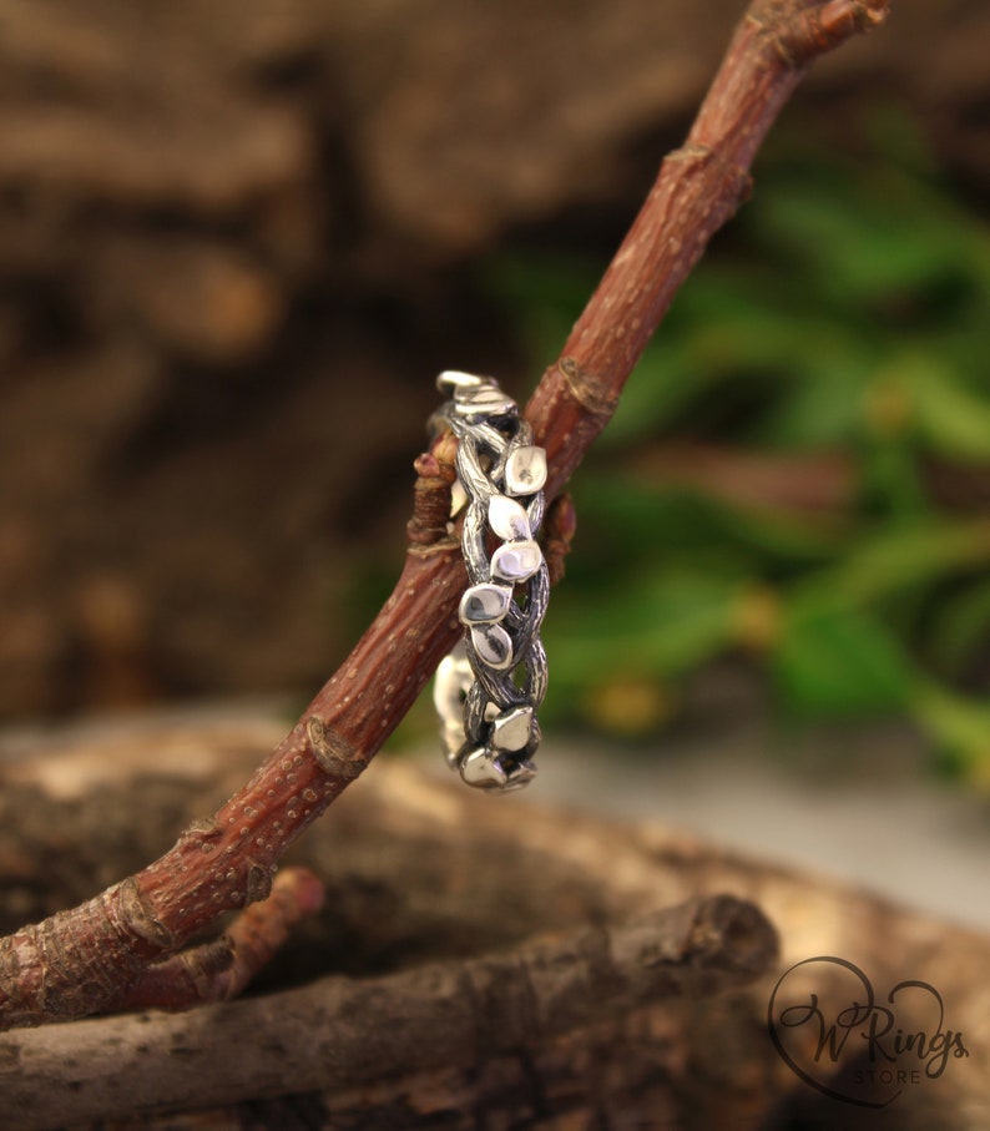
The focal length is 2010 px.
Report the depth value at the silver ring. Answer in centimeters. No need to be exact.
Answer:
I'd say 10 cm.
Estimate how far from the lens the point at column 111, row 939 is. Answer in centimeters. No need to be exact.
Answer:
Depth: 10 cm.
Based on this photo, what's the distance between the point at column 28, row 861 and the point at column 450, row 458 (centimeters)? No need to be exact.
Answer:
approx 4 cm
